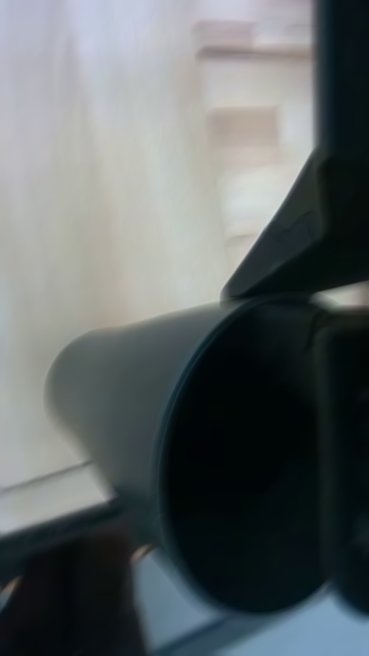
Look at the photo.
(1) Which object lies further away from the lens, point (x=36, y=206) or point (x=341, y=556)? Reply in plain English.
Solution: As for point (x=36, y=206) and point (x=341, y=556), the farther away is point (x=36, y=206).
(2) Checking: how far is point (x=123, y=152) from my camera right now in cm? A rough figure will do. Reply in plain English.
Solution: The range from the camera to point (x=123, y=152) is 22 centimeters.
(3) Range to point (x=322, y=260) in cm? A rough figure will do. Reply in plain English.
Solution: The camera depth at point (x=322, y=260) is 7 centimeters.
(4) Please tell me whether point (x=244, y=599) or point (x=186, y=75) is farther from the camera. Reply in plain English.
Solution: Of point (x=244, y=599) and point (x=186, y=75), the more remote from the camera is point (x=186, y=75).
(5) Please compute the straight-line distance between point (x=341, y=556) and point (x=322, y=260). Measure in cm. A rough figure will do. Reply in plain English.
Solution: The actual distance between point (x=341, y=556) and point (x=322, y=260) is close to 5 centimeters.
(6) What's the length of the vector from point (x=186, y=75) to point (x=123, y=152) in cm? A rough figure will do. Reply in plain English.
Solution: The straight-line distance between point (x=186, y=75) and point (x=123, y=152) is 6 centimeters.
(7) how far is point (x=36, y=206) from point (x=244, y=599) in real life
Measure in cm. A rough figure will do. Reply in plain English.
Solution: The segment joining point (x=244, y=599) and point (x=36, y=206) has a length of 20 centimeters.
